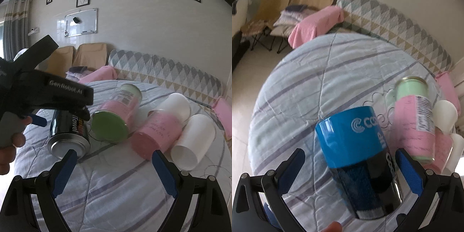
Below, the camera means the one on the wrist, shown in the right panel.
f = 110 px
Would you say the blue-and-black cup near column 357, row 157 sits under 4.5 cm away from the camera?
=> no
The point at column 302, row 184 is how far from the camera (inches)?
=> 4 in
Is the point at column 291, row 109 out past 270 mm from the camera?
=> no
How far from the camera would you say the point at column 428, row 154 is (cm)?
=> 10 cm
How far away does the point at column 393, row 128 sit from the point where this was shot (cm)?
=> 14 cm
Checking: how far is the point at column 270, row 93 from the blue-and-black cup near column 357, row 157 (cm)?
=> 15 cm
